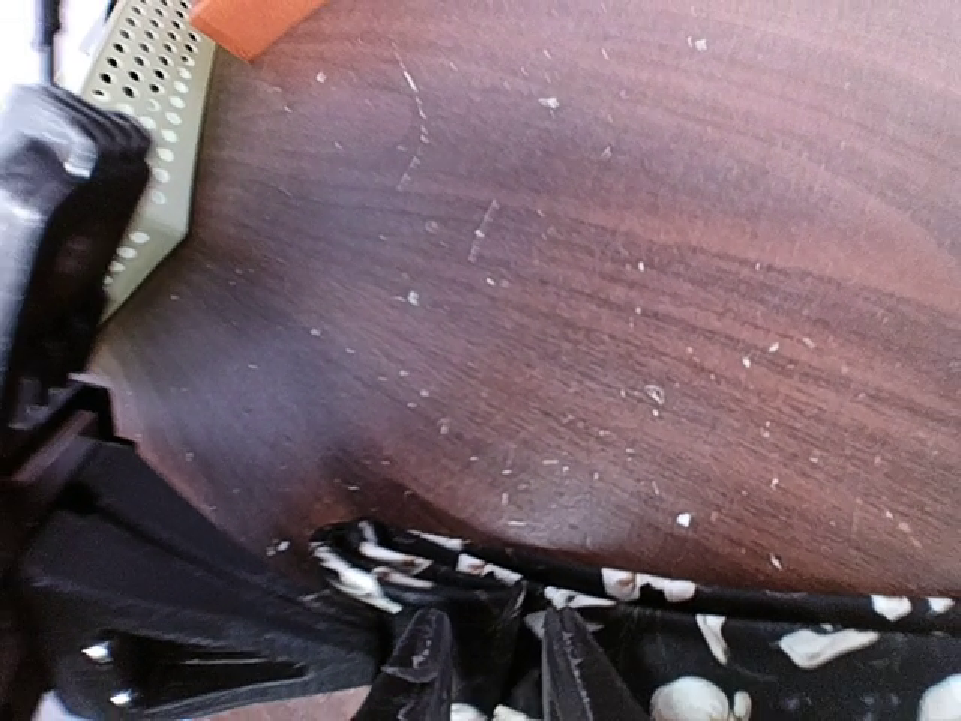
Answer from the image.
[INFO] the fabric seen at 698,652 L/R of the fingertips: right
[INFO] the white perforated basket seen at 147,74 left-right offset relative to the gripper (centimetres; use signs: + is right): -19.0
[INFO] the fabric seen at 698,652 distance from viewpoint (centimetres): 8.2
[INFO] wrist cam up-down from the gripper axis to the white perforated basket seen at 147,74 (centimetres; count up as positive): +14.8
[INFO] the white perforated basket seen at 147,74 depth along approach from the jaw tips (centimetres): 19.0
